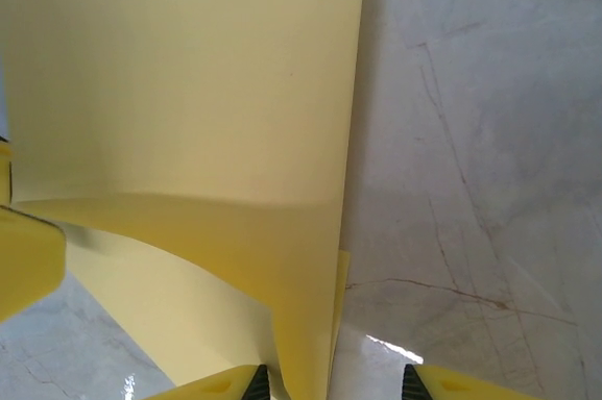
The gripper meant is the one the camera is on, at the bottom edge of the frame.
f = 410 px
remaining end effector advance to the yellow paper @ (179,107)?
0.054 m
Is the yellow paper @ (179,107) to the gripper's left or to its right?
left
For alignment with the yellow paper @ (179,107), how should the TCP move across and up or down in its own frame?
left by 0.045 m and up by 0.052 m
